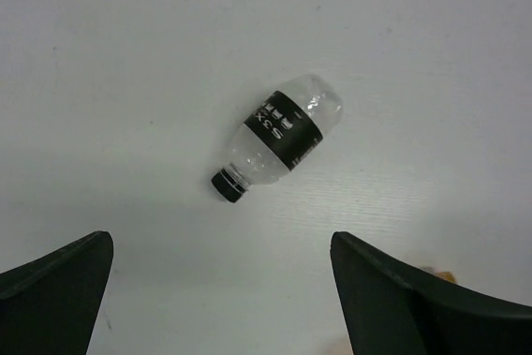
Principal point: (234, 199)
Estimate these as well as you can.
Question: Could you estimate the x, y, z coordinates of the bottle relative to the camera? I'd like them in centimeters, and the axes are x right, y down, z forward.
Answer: (4.1, -5.7, 30.0)

